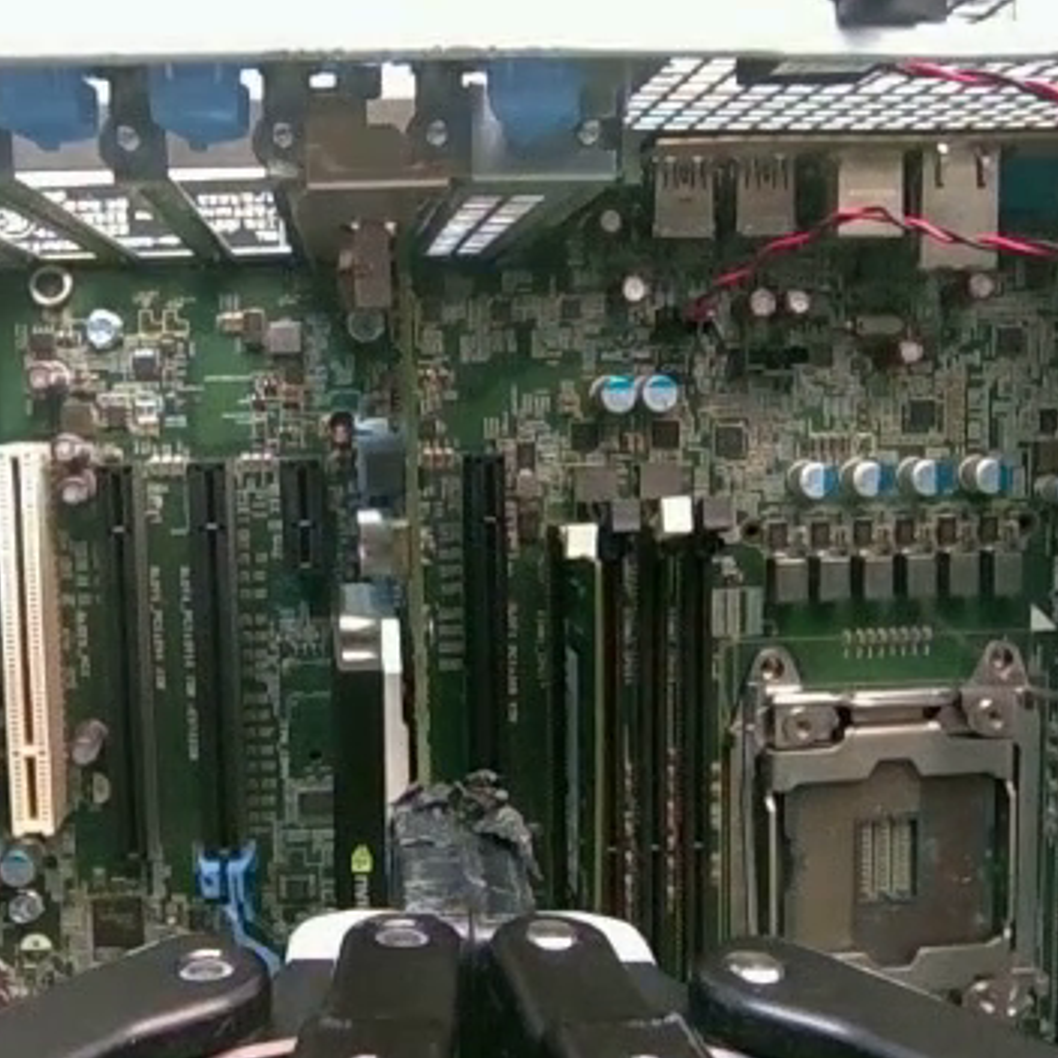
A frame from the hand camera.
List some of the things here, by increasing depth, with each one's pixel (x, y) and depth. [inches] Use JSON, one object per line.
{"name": "blue plastic clip", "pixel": [199, 106], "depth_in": 5.7}
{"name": "blue plastic clip", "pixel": [536, 103], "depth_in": 5.8}
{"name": "black memory slot", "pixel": [124, 587], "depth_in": 10.4}
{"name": "black memory slot", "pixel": [485, 527], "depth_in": 10.5}
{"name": "black memory slot", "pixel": [211, 560], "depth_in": 10.5}

